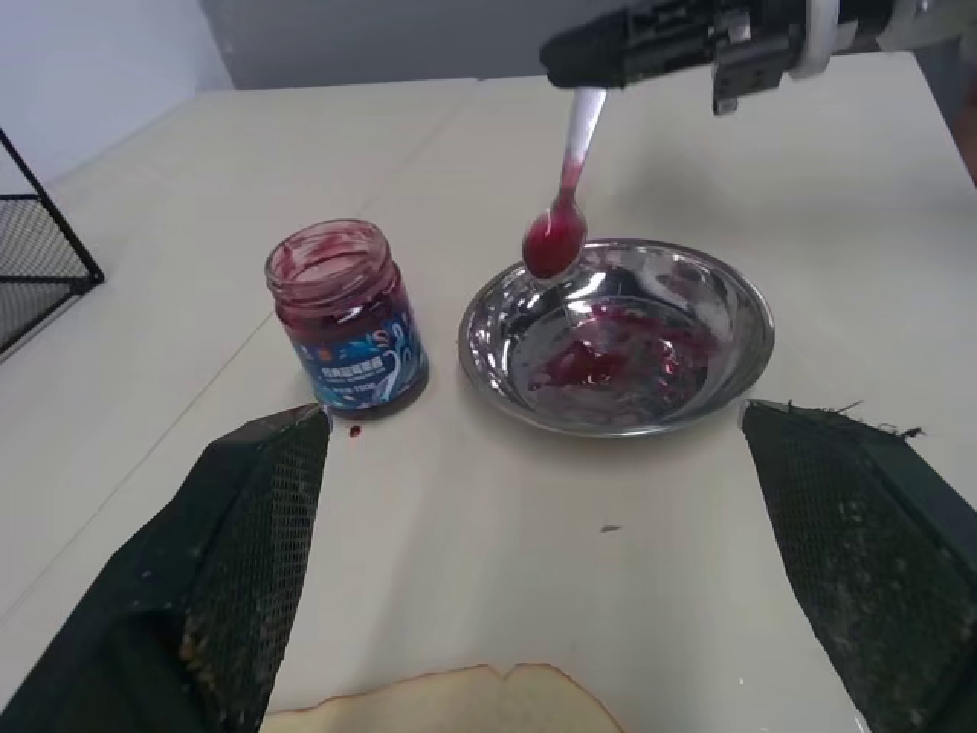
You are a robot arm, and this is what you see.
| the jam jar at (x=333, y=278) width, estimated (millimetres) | 51 |
